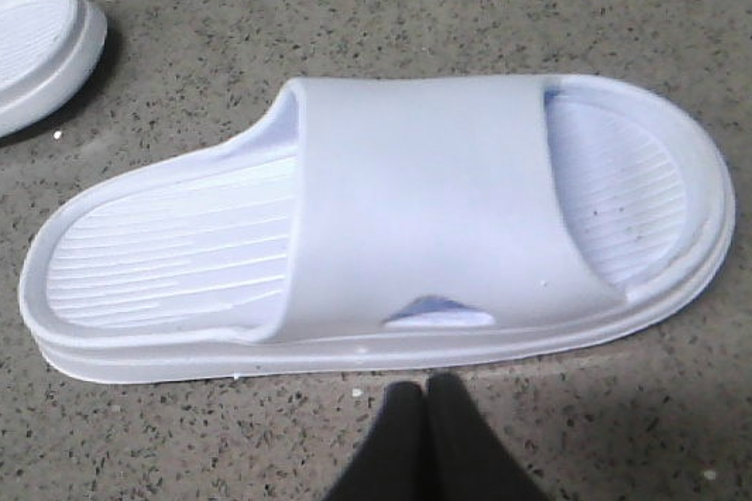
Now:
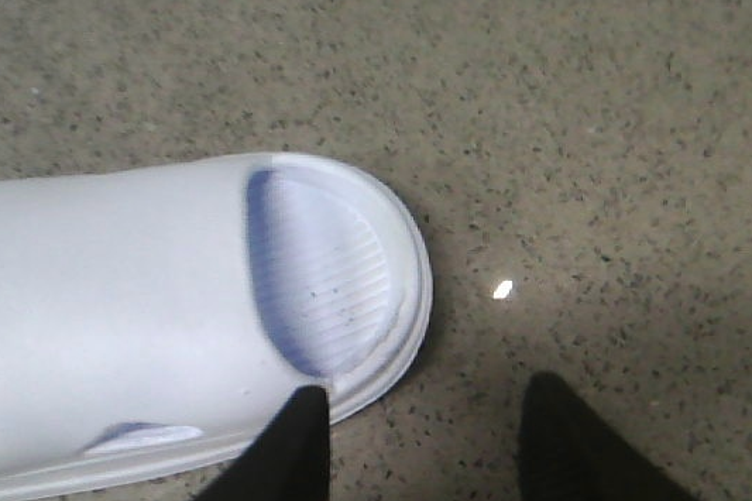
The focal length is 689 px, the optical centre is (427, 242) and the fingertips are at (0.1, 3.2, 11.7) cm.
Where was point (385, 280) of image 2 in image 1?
[681, 200]
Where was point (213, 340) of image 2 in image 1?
[521, 231]
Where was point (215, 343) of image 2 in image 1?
[522, 234]
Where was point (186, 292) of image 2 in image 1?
[495, 186]
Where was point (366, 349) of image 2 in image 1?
[660, 264]
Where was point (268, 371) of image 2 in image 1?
[569, 267]
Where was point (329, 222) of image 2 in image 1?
[615, 144]
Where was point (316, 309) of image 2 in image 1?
[599, 227]
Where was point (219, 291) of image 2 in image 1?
[523, 189]
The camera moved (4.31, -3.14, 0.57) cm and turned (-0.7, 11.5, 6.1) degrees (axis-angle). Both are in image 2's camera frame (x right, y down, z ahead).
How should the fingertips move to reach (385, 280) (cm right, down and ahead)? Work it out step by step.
Match in image 1: (681, 200)
Lens distortion: small
With the camera's turn undone = (681, 200) rotated by (0.7, -11.5, -6.1) degrees = (527, 176)
Shift in x = 527 - 385 = 142 px
Pixels from centre = 527 - 427 = 100 px
Depth = (focal length · move right - pixels from centre · move ahead) / shift = (689 · 4.31 - 100 · 0.57) / 142 = (2969.59 - 57) / 142 = 2912.59 / 142 = 20.5 cm
Right of the camera = (x - centre x) · depth / focal length = (385 - 427) · 20.5 / 689 = -1.2 cm
Down from the camera = (y - centre y) · depth / focal length = (280 - 242) · 20.5 / 689 = 1.1 cm
Offset = (right, down, depth) - fingertips = (-1.2, 1.1, 20.5) - (0.1, 3.2, 11.7) = (-1.3, -2.1, 8.8) cm
If I closed now, would that point be between the fingertips? no
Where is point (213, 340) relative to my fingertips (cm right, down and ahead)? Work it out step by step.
Match in image 1: (521, 231)
Lens distortion: small
With the camera's turn undone = (521, 231) rotated by (0.7, -11.5, -6.1) degrees = (380, 220)
Shift in x = 380 - 213 = 167 px
Pixels from centre = 380 - 427 = -47 px
Depth = (focal length · move right - pixels from centre · move ahead) / shift = (689 · 4.31 - (-47) · 0.57) / 167 = (2969.59 - (-26.79)) / 167 = 2996.38 / 167 = 17.9 cm
Right of the camera = (x - centre x) · depth / focal length = (213 - 427) · 17.9 / 689 = -5.6 cm
Down from the camera = (y - centre y) · depth / focal length = (340 - 242) · 17.9 / 689 = 2.5 cm
Offset = (right, down, depth) - fingertips = (-5.6, 2.5, 17.9) - (0.1, 3.2, 11.7) = (-5.7, -0.7, 6.2) cm
If I closed now, would that point be between the fingertips? no
